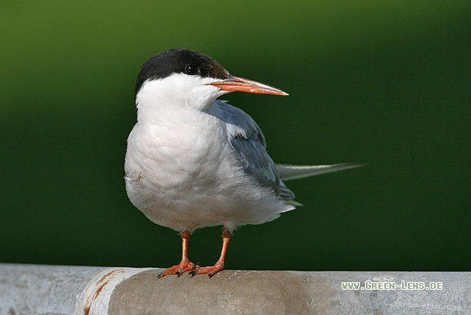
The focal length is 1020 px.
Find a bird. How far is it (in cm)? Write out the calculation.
Position in the image: (203, 154)
Edge pixels: (160, 53), (224, 267)
Apparent span = √((224 - 160)² + (267 - 53)²) = 223 px
Actual span ≈ 11.8 cm
Depth = focal length × actual span / apparent span = 1020 × 11.8 / 223 = 54.0 cm
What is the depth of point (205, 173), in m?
0.538
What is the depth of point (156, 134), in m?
0.533
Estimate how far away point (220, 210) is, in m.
0.556
